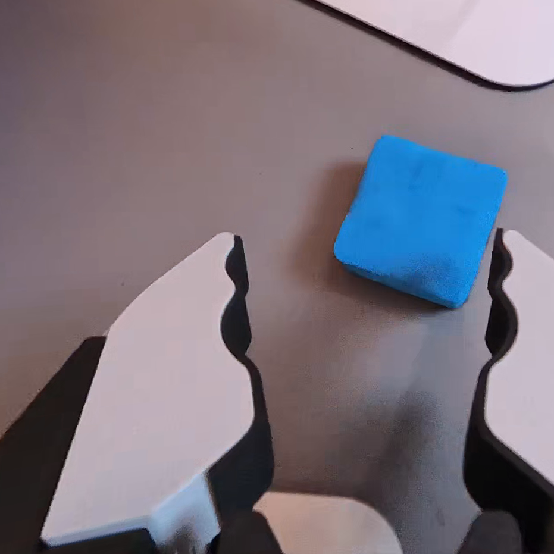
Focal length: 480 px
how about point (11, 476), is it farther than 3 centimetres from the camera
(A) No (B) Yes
(B)
